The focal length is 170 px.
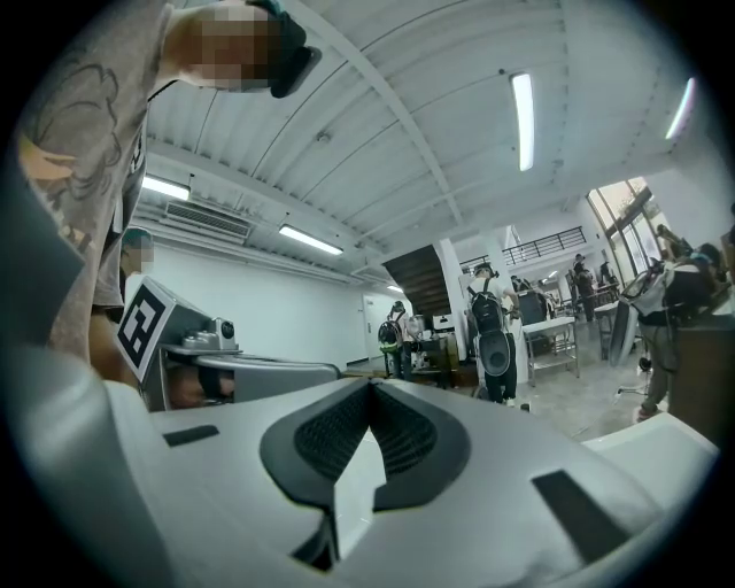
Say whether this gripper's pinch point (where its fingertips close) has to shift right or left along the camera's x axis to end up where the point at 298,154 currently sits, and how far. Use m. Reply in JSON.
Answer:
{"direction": "left", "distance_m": 0.725}

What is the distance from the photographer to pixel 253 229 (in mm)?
2504

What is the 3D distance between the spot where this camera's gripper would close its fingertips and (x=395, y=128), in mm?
2037

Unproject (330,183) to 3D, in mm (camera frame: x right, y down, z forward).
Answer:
(-471, -1311, 1929)

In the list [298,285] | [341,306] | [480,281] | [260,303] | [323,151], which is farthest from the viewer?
[341,306]

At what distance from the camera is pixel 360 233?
305.9 cm

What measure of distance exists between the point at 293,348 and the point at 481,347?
321.7cm

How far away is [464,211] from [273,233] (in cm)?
337.4

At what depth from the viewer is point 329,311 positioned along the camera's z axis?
4.147 m

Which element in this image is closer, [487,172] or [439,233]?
[487,172]

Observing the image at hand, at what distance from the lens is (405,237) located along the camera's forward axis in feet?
10.904

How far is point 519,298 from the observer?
7.358 feet

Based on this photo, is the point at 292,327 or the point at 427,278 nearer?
the point at 292,327

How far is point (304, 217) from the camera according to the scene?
2.240 meters

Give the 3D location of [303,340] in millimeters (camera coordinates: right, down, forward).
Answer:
(-1359, 1094, 3449)

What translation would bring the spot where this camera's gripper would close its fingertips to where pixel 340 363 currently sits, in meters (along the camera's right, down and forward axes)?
(-0.670, 1.778, 3.905)

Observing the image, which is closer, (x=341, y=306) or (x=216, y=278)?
(x=216, y=278)

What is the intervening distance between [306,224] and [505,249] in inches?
313.22

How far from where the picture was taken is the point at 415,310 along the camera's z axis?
483.7 centimetres

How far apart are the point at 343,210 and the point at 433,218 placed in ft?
5.147

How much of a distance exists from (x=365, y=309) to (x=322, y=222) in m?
3.130

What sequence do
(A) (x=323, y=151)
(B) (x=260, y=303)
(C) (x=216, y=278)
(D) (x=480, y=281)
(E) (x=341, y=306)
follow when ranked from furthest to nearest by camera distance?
1. (E) (x=341, y=306)
2. (B) (x=260, y=303)
3. (C) (x=216, y=278)
4. (D) (x=480, y=281)
5. (A) (x=323, y=151)

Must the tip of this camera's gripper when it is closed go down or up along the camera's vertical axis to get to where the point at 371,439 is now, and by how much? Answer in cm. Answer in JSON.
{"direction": "down", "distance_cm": 61.0}

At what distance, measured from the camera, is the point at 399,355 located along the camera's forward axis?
2.394 metres

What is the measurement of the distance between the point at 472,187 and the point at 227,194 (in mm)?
3386

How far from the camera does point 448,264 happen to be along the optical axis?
3.213 metres

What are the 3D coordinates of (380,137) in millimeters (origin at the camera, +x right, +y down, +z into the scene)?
(126, -1524, 1410)
